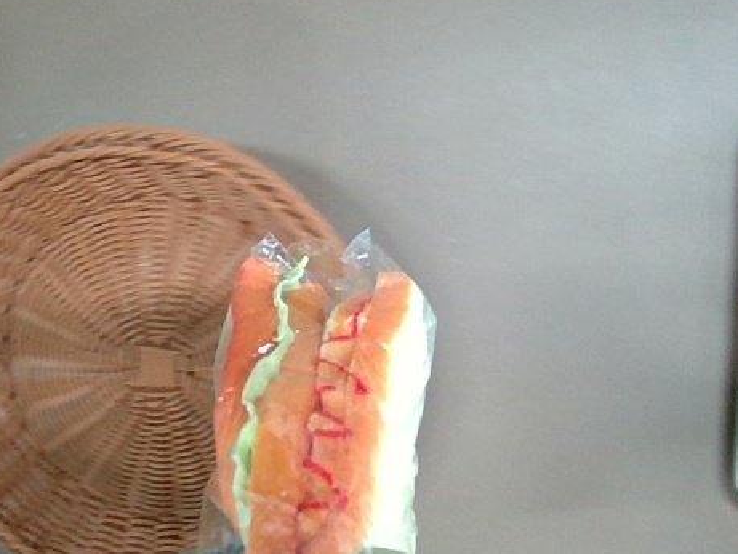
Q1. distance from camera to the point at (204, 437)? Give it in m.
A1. 0.400 m.

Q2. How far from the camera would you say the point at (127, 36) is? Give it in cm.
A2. 38.8 cm.

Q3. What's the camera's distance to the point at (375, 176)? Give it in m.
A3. 0.391 m.

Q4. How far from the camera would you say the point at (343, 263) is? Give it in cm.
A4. 16.6 cm.

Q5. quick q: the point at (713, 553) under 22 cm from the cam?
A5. No.

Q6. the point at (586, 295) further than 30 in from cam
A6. No.

